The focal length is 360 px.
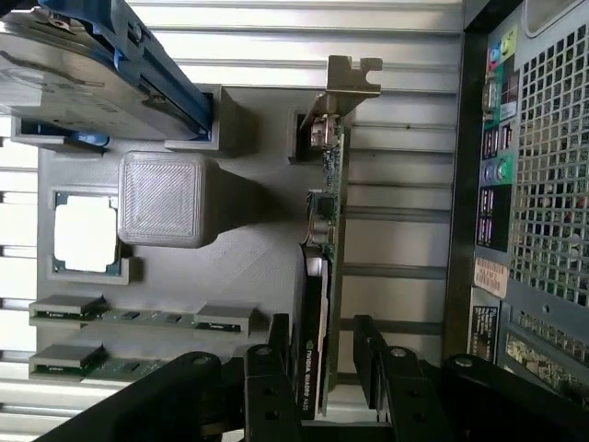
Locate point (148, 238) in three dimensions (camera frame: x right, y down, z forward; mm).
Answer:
(-43, 4, 108)

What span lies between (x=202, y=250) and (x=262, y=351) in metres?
0.15

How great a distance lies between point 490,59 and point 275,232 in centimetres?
17.1

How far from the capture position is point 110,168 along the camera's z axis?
9.93 inches

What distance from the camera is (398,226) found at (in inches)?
9.87

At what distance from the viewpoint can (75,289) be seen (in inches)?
10.07

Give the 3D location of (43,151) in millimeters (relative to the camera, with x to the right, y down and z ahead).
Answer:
(-177, -52, 254)

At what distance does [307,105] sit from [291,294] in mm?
129

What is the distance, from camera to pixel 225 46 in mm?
252

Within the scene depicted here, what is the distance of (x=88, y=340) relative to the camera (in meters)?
0.26

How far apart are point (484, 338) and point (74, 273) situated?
27.7 cm

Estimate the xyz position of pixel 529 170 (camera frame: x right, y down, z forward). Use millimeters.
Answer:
(115, -27, 175)

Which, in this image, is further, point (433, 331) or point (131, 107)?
point (433, 331)

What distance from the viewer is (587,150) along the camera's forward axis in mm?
139

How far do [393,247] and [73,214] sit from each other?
218 mm

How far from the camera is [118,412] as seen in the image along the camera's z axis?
0.08 m

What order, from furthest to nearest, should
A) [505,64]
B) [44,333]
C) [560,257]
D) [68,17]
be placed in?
[44,333] > [505,64] > [560,257] > [68,17]

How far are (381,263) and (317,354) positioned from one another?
99 millimetres

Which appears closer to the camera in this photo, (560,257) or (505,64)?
(560,257)

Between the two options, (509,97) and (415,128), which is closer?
(509,97)

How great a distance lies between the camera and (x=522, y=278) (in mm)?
178

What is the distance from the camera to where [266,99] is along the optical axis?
24.6cm

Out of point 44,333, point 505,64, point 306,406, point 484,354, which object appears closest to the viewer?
point 306,406
